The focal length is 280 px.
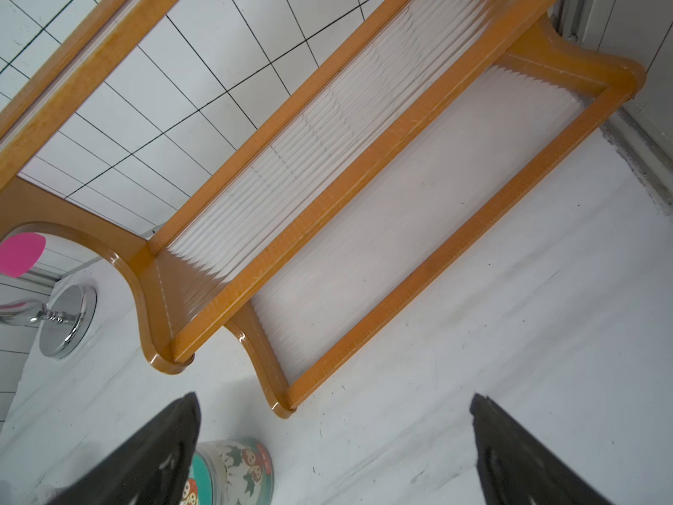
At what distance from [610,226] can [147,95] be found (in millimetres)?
588

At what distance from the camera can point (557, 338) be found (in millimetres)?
254

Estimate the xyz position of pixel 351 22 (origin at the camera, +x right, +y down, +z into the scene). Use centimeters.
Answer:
(1.9, -27.9, 36.7)

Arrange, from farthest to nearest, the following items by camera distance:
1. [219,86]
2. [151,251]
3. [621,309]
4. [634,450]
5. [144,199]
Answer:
[144,199] > [219,86] > [151,251] > [621,309] > [634,450]

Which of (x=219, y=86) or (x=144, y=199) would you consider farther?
(x=144, y=199)

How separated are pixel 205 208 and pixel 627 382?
0.403 m

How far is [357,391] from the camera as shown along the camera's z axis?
0.308 metres

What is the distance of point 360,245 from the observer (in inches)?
14.86

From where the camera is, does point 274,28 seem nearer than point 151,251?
No

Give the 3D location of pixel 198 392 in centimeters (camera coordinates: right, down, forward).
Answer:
(-19.5, 18.3, 39.4)

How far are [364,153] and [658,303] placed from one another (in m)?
0.268

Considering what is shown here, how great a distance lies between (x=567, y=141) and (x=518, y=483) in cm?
34.5

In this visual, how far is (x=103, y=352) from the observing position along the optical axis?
1.705 ft

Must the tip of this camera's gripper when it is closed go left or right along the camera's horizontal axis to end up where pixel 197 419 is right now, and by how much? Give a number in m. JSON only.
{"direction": "left", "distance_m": 0.047}

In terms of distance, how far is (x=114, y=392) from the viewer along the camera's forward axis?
46.5 centimetres

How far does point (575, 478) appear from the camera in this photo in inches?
2.47

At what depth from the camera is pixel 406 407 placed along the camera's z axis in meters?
0.283

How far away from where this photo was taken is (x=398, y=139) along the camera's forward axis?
21.1 cm

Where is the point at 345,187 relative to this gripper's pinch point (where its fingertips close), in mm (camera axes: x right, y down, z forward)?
(7, -97, 118)

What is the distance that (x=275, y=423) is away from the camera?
13.08 inches

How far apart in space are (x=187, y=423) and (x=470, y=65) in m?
0.258

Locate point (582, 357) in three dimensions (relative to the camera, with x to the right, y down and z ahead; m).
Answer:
(0.209, 0.083, 0.243)

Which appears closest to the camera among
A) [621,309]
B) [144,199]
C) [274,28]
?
[621,309]

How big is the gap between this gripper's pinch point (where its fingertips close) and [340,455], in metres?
0.242

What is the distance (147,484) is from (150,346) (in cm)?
17.7

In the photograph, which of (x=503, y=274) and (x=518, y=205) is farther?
(x=518, y=205)

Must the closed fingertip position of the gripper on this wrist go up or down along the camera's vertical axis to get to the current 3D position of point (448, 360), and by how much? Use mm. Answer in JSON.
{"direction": "down", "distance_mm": 50}
